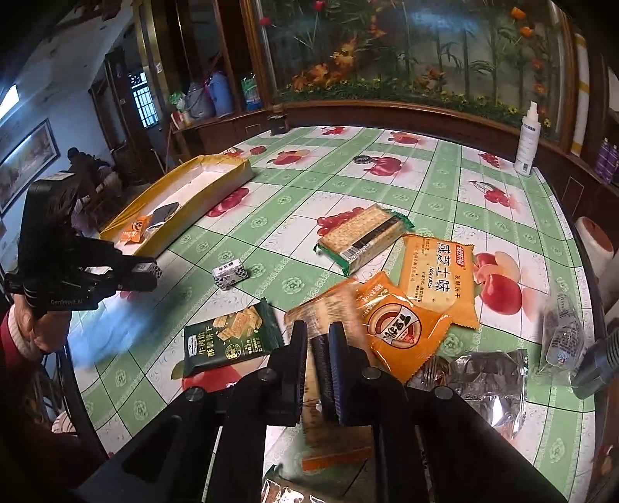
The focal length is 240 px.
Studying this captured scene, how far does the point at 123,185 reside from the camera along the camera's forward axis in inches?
120.49

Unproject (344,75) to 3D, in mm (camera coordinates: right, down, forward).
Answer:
(157, -1051, 991)

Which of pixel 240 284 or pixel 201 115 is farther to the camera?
pixel 201 115

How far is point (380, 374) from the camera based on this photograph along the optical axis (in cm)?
7.7

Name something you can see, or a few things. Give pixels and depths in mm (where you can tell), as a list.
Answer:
- silver packet (484,375): 118 mm
- clear-and-orange cracker pack (329,306)
- candy (149,268): 191 mm

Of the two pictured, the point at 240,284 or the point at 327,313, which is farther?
the point at 240,284

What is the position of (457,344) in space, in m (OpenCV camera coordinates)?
(0.114, 0.063, 0.161)

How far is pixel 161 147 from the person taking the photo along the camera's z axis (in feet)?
9.47

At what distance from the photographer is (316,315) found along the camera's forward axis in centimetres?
16.3

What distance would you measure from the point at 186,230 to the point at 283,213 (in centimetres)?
15.9

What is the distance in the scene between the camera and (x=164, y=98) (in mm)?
1440

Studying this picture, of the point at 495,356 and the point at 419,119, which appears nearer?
the point at 495,356

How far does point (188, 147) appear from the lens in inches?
70.42

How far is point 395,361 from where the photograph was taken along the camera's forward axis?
5.77 inches

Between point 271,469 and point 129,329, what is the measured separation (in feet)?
0.73

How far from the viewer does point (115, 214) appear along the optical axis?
2.39 meters

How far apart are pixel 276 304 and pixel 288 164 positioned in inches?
12.74

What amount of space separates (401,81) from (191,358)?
1.38 metres
